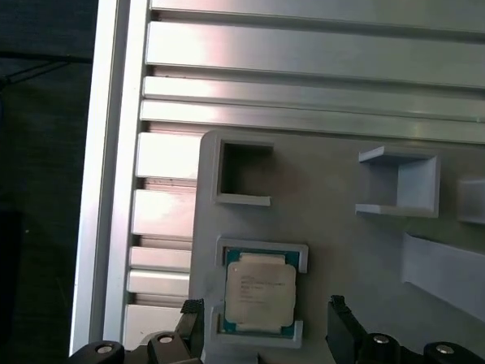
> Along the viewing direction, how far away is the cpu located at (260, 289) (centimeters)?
~20.0 centimeters
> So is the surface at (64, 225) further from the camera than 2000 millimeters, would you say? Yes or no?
no
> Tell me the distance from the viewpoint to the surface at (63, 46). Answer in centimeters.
~112.3 centimeters
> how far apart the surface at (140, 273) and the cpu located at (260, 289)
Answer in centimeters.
~8.6 centimeters
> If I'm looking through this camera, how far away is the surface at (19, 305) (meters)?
~1.060 meters
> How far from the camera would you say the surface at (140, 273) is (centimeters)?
~22.5 centimeters
